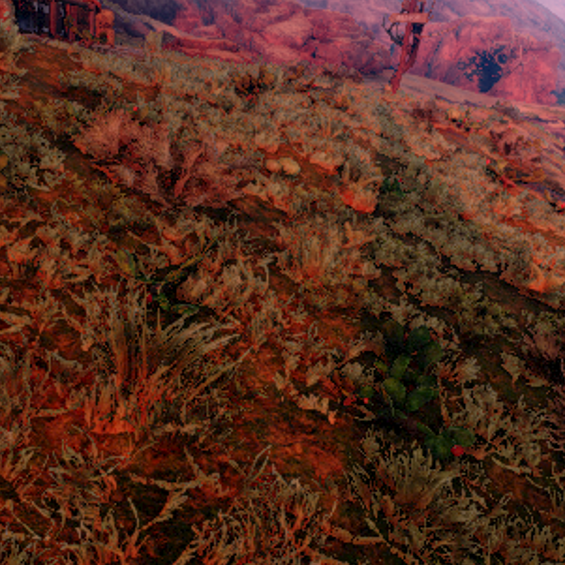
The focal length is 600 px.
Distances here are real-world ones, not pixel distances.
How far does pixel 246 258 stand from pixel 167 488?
2.22 metres

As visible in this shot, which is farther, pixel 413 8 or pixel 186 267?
pixel 413 8

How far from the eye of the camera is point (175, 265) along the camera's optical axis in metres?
3.89

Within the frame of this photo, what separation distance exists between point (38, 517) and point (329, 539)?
3.76ft

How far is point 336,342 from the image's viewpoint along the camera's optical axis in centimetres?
373

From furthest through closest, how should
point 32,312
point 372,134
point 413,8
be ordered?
point 413,8 > point 372,134 > point 32,312

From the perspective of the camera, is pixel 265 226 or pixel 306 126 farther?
pixel 306 126

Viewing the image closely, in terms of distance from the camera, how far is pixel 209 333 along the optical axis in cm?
277

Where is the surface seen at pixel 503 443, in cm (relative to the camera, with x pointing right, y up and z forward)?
(123, -90, 337)

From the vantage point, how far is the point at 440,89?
33.2m

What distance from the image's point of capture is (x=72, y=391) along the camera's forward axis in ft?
8.28

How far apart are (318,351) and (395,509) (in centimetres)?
109

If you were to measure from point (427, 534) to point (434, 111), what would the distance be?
399 inches

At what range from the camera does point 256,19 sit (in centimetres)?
3053

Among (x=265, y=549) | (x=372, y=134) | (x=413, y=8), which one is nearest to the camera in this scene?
(x=265, y=549)

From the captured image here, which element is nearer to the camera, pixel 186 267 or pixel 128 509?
pixel 128 509

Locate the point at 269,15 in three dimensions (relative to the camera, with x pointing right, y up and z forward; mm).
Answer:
(-715, 13561, 30743)

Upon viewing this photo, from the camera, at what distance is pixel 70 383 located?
260 centimetres

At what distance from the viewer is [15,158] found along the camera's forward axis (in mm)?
4116

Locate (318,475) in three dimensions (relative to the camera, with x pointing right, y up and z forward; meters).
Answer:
(0.16, -0.88, 2.74)

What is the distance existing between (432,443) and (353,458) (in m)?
0.38

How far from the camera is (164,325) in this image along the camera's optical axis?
326cm

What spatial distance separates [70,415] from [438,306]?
2.99 m
